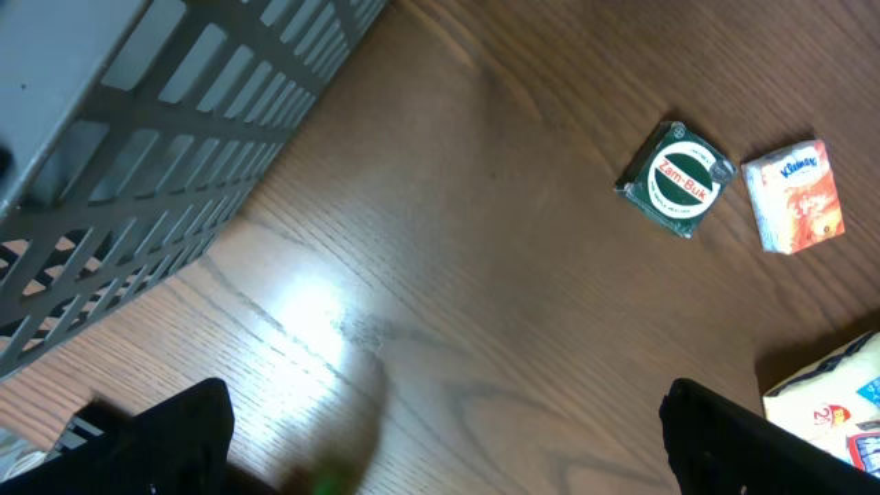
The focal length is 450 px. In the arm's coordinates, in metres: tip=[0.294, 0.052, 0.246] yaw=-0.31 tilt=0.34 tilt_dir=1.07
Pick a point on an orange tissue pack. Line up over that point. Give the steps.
Orange tissue pack: at (789, 178)
Where the gripper would land: (419, 251)
Error right in the picture ~ 0.267 m
Error up in the picture ~ 0.060 m
Picture right, in the arm's axes = (cos(yaw), sin(yaw)) = (cos(-0.31), sin(-0.31)) = (0.952, -0.305)
Picture up, in the arm's axes = (-sin(yaw), cos(yaw)) = (0.305, 0.952)
Move = error right * picture right + error up * picture up = 0.267 * (0.952, -0.305) + 0.060 * (0.305, 0.952) = (0.272, -0.024) m
Target = tip + move = (0.294, 0.052) + (0.272, -0.024) = (0.566, 0.028) m
Distance to move = sqrt(0.272**2 + (-0.024)**2) = 0.273 m
Lined up before the move (within 0.02 m)? 0.273 >= 0.02, so no
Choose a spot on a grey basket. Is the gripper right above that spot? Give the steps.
Grey basket: at (127, 184)
Where the gripper would land: (419, 251)
Error right in the picture ~ -0.100 m
Error up in the picture ~ 0.047 m
Picture right, in the arm's axes = (cos(yaw), sin(yaw)) = (cos(-0.31), sin(-0.31)) = (0.952, -0.305)
Picture up, in the arm's axes = (-sin(yaw), cos(yaw)) = (0.305, 0.952)
Move = error right * picture right + error up * picture up = -0.100 * (0.952, -0.305) + 0.047 * (0.305, 0.952) = (-0.081, 0.075) m
Target = tip + move = (0.294, 0.052) + (-0.081, 0.075) = (0.213, 0.127) m
Distance to move = sqrt((-0.081)**2 + 0.075**2) = 0.110 m
Lined up (within 0.02 m)? 0.110 >= 0.02, so no
